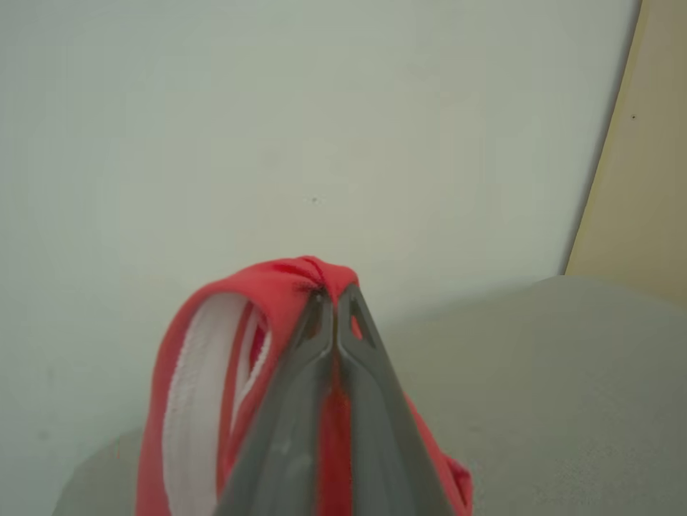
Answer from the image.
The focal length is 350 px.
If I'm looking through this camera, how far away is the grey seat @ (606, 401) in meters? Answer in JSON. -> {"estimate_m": 0.334}
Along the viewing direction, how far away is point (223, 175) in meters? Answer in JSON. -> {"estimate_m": 0.429}
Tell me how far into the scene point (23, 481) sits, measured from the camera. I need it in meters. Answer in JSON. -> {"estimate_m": 0.409}
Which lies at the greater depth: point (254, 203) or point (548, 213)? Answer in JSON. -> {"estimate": "point (548, 213)"}
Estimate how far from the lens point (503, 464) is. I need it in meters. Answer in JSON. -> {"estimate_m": 0.275}
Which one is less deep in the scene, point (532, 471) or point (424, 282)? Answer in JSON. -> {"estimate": "point (532, 471)"}
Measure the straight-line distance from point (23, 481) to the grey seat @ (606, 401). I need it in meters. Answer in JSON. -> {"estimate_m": 0.694}
